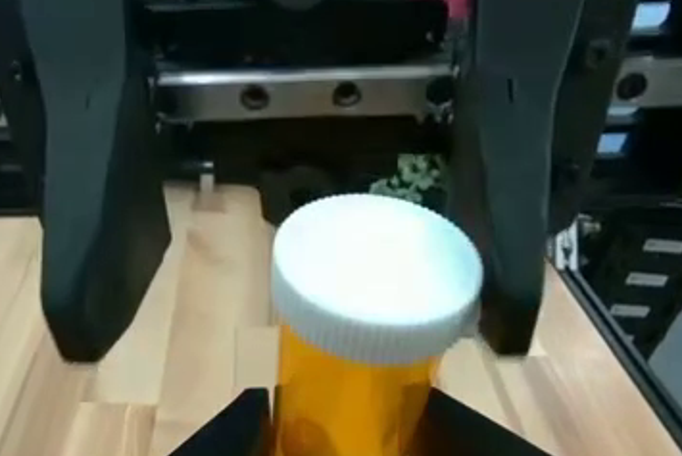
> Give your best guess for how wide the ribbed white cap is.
2.5 centimetres
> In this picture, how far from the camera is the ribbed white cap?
7.7 centimetres
